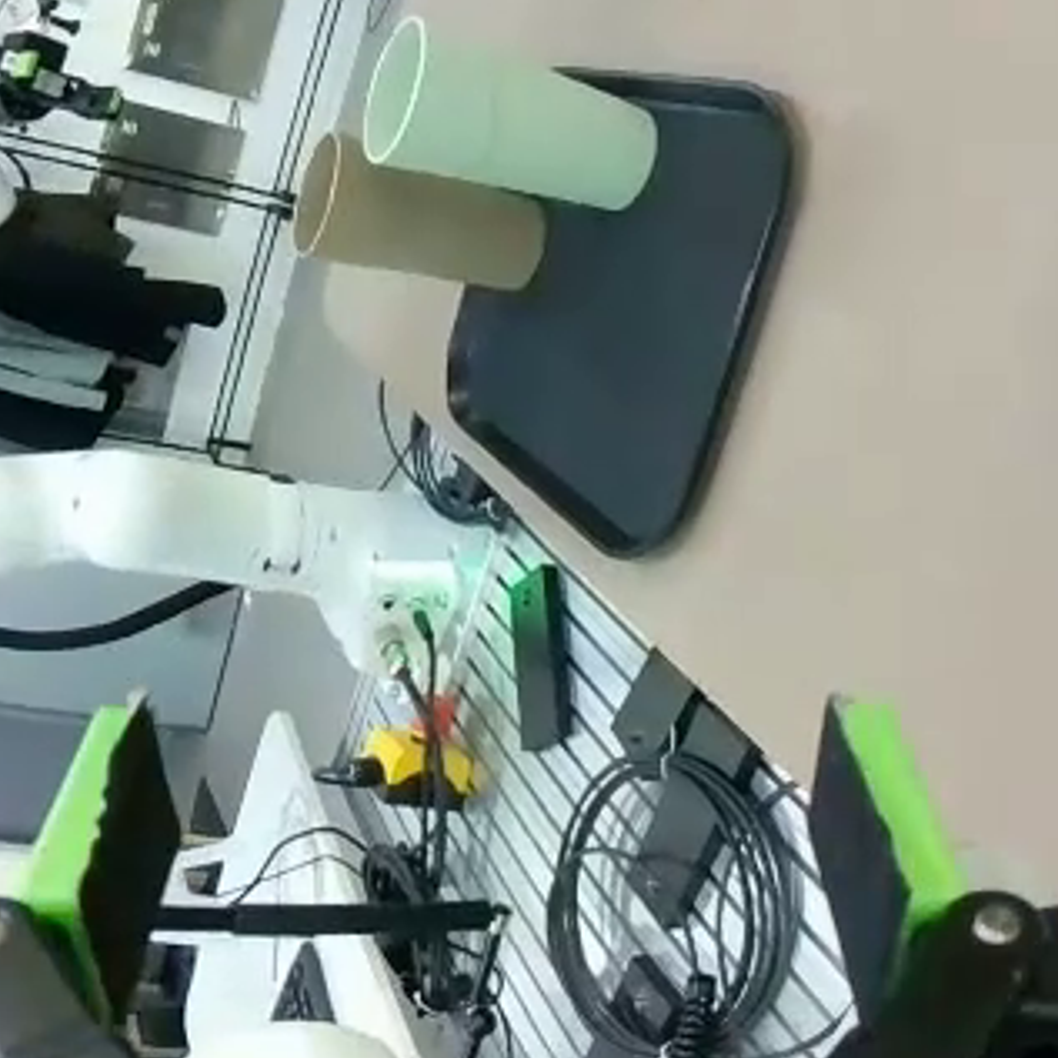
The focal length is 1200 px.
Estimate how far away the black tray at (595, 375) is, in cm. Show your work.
Actual size ≈ 26.5 cm
Edges: (548, 502), (684, 79)
Size in pixels = √((684 − 548)² + (502 − 79)²) = 444 px
Distance from the camera = focal length × actual size ÷ size in pixels = 1200 × 26.5 ÷ 444 = 71.6 cm
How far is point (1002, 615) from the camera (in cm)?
40.5
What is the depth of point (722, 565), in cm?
57.1
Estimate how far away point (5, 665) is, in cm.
445.3
